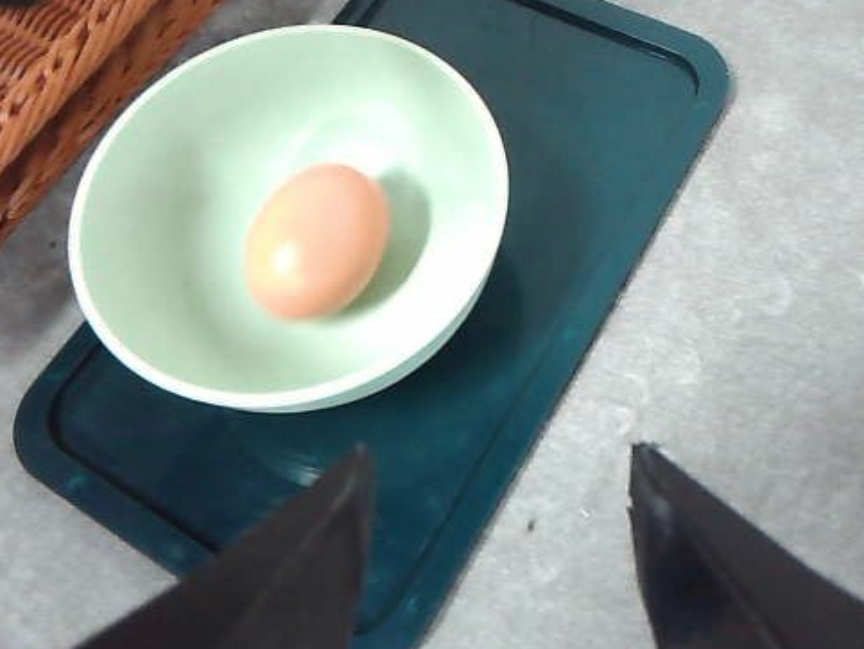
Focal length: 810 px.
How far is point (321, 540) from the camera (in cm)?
9.6
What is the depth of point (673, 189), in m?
0.300
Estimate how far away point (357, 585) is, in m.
0.111
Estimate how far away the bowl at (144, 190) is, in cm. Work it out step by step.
Real size: about 13.1 cm
Opposite edges: (70, 218), (506, 218)
Apparent size = 506 - 70 = 436 px
Depth = focal length * real size / apparent size = 810 * 13.1 / 436 = 24.3 cm
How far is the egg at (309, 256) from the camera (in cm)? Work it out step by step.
Real size: about 5.5 cm
Opposite edges: (280, 316), (354, 168)
Apparent size = sqrt((354 - 280)^2 + (316 - 168)^2) = 165 px
Depth = focal length * real size / apparent size = 810 * 5.5 / 165 = 27.0 cm
